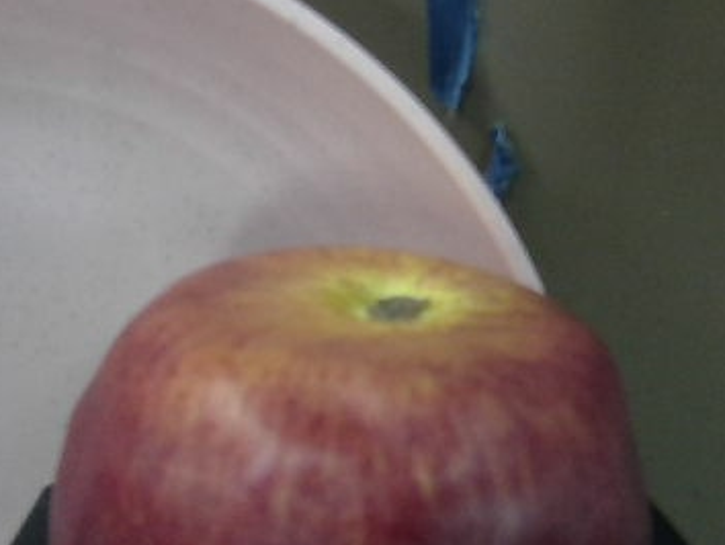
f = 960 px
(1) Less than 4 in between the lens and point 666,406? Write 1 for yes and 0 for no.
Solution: 0
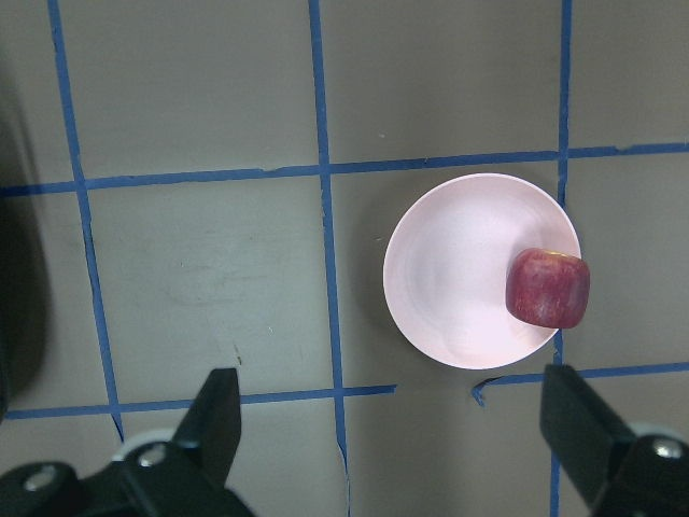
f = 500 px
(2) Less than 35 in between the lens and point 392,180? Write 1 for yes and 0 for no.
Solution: 1
